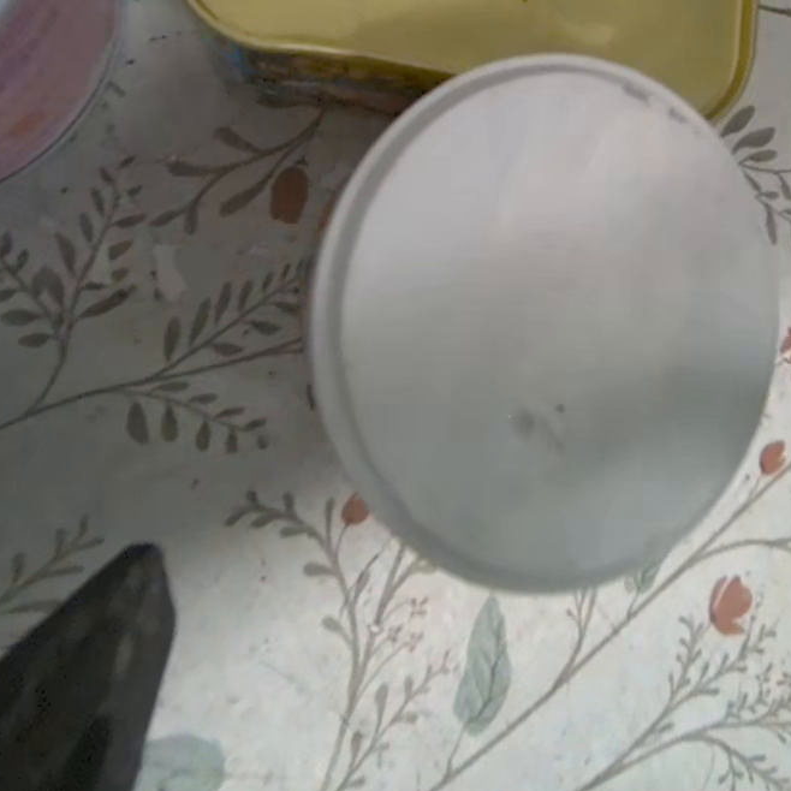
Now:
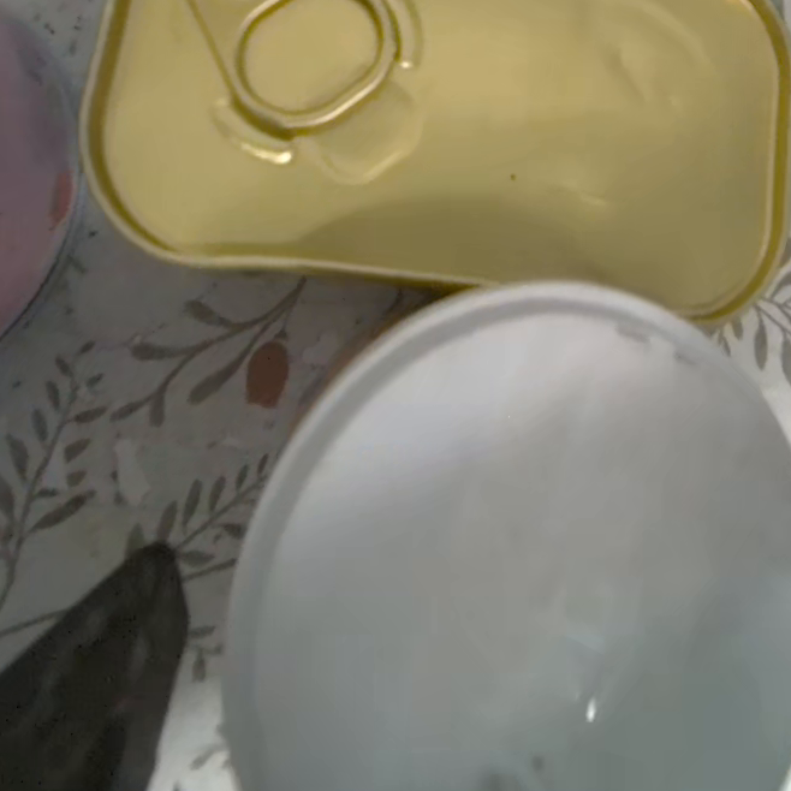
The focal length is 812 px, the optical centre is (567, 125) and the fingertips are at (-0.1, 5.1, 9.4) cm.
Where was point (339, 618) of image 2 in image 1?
[406, 286]
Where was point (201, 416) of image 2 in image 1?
[230, 227]
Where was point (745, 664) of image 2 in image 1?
[721, 355]
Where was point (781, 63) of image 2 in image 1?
out of view
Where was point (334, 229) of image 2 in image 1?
[376, 29]
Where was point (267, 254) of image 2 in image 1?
[320, 44]
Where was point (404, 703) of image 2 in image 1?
[456, 353]
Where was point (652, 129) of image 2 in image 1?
out of view
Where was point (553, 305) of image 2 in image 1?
[571, 69]
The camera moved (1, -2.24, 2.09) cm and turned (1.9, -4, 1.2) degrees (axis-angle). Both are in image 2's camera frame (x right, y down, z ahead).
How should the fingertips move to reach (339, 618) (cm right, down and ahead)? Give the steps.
Match in image 1: (406, 286)
Lens distortion: small
Without the rotation = (406, 286) rotated by (-1.9, 4, -1.2) degrees = (467, 315)
Shift in y = 315 - 618 = -303 px
Pixels from centre = 315 - 125 = 190 px
Depth = (focal length × move down - pixels from centre × move ahead) / shift = (812 × (-2.24) - 190 × 2.09) / (-303) = (-1818.88 - 397.1) / (-303) = -2215.98 / (-303) = 7.3 cm
Right of the camera ≈ -2.1 cm
Down from the camera ≈ 4.2 cm
From the fingertips = (right, down, depth) - fingertips = (-2.1, 4.2, 7.3) - (-0.1, 5.1, 9.4) = (-2.0, -0.9, -2.1) cm
Between the fingers? maybe
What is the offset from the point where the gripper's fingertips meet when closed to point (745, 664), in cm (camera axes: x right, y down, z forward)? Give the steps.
Match in image 1: (721, 355)
Lens distortion: small
Without the rotation = (721, 355) rotated by (-1.9, 4, -1.2) degrees = (788, 384)
Shift in y = 384 - 664 = -280 px
Pixels from centre = 384 - 125 = 259 px
Depth = (focal length × move down - pixels from centre × move ahead) / shift = (812 × (-2.24) - 259 × 2.09) / (-280) = (-1818.88 - 541.31) / (-280) = -2360.19 / (-280) = 8.4 cm
Right of the camera ≈ 1.9 cm
Down from the camera ≈ 5.2 cm
From the fingertips = (right, down, depth) - fingertips = (1.9, 5.2, 8.4) - (-0.1, 5.1, 9.4) = (2.0, 0.1, -1.0) cm
Between the fingers? yes
